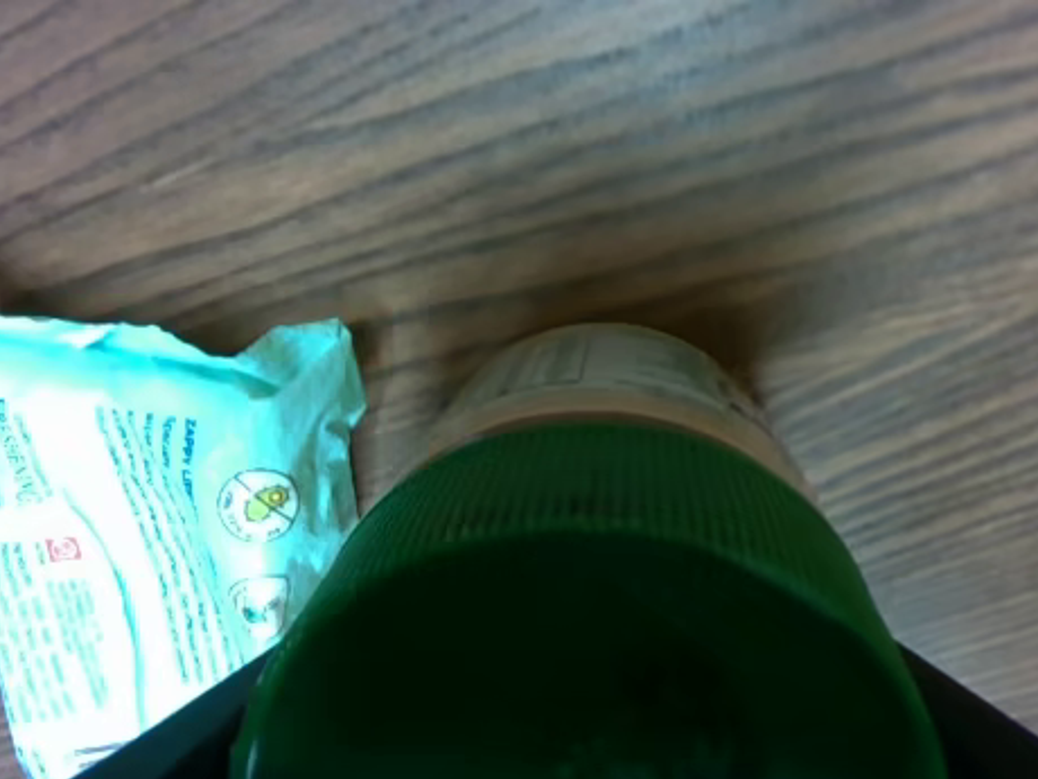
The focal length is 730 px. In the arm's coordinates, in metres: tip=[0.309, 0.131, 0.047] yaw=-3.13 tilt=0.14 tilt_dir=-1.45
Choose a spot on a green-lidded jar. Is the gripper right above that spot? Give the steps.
Green-lidded jar: at (587, 640)
Where the gripper would land: (607, 498)
Offset right in the picture ≈ 0.000 m
Offset up in the picture ≈ 0.025 m (measured in the arm's xy plane; from this camera angle, the point appears below the landing spot)
Picture right, in the arm's axes = (cos(yaw), sin(yaw)) = (cos(-3.13), sin(-3.13)) = (-1.000, -0.012)
Picture up, in the arm's axes = (-sin(yaw), cos(yaw)) = (0.012, -1.000)
Move = offset right × picture right + offset up × picture up = 0.000 × (-1.000, -0.012) + 0.025 × (0.012, -1.000) = (0.000, -0.025) m
New position = tip + move = (0.309, 0.131) + (0.000, -0.025) = (0.309, 0.106) m
Length of the move = √(0.000² + (-0.025)²) = 0.025 m
Lined up (within 0.02 m)? 0.025 ≥ 0.02, so no
